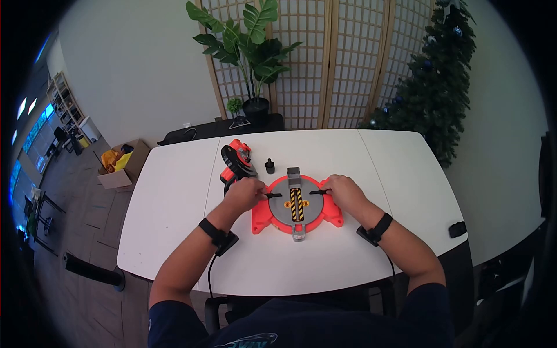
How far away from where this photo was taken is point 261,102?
1.090 metres

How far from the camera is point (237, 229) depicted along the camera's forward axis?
1.619 feet

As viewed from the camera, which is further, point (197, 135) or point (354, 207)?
point (197, 135)

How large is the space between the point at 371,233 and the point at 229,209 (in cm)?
32.3

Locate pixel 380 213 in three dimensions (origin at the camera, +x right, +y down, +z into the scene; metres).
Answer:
(0.222, 0.082, 0.353)

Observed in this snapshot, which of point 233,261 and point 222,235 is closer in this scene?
point 222,235

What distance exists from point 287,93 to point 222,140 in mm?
715

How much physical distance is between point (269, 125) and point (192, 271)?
110.1 centimetres

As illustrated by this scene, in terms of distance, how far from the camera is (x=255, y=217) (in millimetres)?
471

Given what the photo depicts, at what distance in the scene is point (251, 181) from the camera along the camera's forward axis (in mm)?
425

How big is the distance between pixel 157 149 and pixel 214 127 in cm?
65.7

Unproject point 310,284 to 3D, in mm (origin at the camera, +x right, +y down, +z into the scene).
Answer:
(73, 278, 394)

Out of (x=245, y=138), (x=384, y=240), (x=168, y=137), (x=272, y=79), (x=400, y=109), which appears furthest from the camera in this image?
(x=168, y=137)

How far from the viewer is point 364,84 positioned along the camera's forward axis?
1120mm

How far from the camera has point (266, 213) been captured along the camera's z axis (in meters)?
0.471

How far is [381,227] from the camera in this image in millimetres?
334

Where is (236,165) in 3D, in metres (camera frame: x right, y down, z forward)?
(-0.131, -0.032, 0.494)

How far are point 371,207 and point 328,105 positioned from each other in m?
1.087

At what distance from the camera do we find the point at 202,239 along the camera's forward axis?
1.047ft

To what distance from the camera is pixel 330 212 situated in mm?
470

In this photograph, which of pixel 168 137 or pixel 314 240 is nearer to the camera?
pixel 314 240

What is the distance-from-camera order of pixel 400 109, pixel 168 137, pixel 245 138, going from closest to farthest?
pixel 245 138 < pixel 400 109 < pixel 168 137

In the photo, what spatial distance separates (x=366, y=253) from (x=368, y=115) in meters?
1.208
